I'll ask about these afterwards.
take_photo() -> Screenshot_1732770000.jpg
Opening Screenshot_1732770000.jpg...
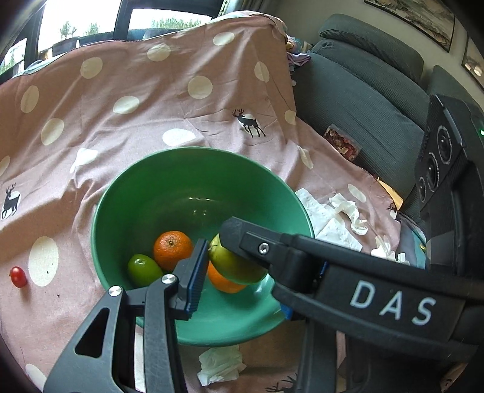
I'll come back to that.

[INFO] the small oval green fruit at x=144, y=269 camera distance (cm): 15
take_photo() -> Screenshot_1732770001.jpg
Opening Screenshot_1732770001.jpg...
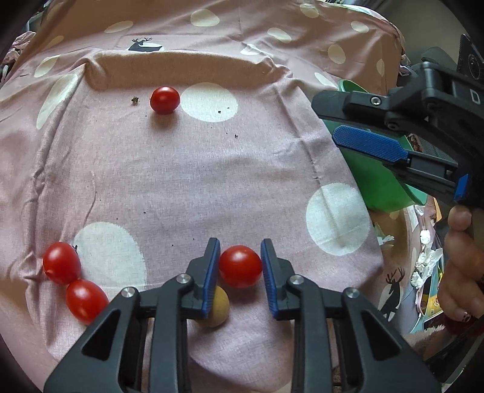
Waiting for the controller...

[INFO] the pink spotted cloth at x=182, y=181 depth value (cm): 14
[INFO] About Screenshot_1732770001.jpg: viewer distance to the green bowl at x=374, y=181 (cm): 15
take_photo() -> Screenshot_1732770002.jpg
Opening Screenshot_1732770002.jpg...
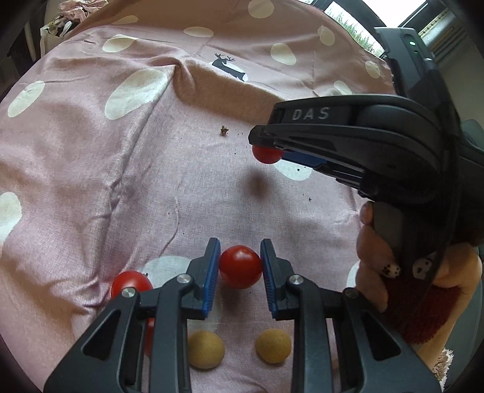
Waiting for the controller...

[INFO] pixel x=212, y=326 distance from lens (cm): 10
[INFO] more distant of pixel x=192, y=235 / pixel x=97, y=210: pixel x=192, y=235
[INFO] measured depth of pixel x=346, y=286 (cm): 16
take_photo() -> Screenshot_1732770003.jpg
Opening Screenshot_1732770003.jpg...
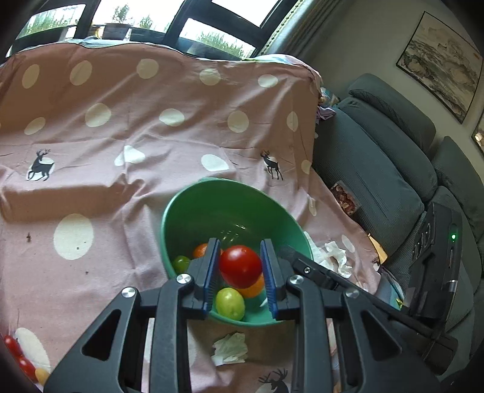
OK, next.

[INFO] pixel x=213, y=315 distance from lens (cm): 13
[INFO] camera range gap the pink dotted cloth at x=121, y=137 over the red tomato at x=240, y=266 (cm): 22
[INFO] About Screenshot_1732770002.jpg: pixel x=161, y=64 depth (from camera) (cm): 16
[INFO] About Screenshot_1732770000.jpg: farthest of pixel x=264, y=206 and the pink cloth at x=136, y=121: pink cloth at x=136, y=121
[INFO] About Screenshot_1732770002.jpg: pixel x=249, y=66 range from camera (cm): 27
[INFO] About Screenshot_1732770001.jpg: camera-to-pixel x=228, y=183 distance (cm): 15
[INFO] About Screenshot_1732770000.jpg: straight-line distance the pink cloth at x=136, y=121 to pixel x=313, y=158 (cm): 46
